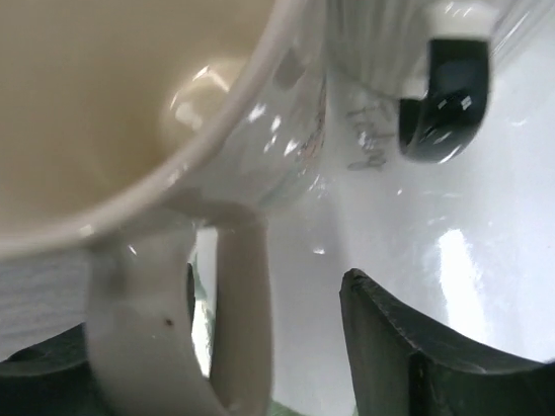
- Less than 0.089 m between the lens and pixel [360, 43]?
= no
- How far is pixel [369, 341] located from pixel [347, 259]? Report lengths in metres. Number only.
= 0.081
- I'd like the distance from the camera to pixel [516, 141]. Report lengths in metres. Number only.
= 0.178
- Depth estimate for pixel [449, 247], please. Report lengths in metres. Number only.
= 0.179
